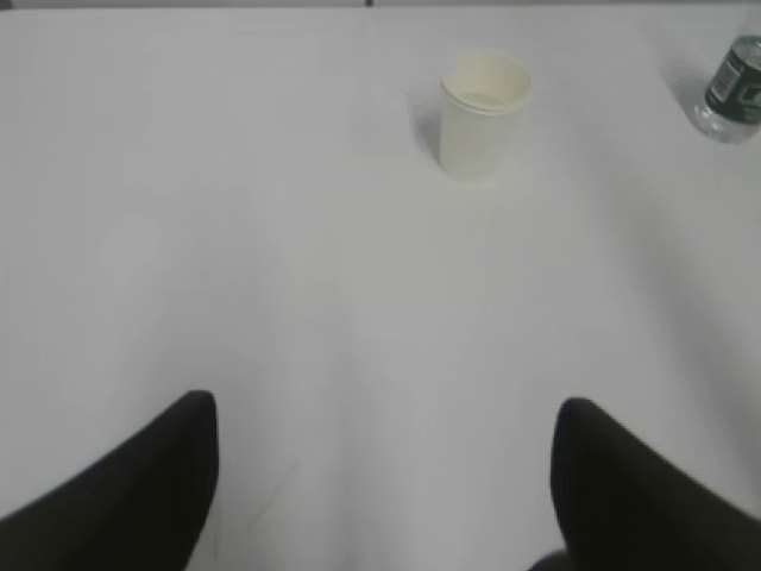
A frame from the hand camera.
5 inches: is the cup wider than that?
no
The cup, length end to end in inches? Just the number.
3.9
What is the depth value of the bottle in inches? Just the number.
21.3
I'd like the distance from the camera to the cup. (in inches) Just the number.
19.3
